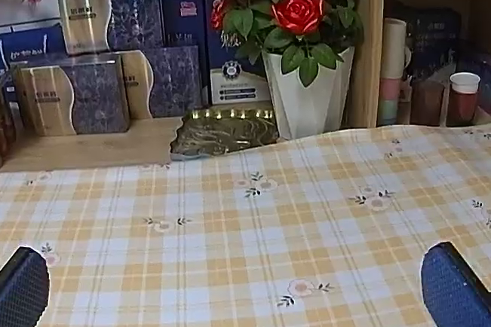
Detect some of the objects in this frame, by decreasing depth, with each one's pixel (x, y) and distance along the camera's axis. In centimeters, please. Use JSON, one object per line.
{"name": "blue gold box", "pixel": [233, 80], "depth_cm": 107.0}
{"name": "blue gold box", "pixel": [161, 81], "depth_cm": 99.9}
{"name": "blue gold box", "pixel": [62, 96], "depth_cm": 94.5}
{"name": "red cup", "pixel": [463, 96], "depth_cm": 87.8}

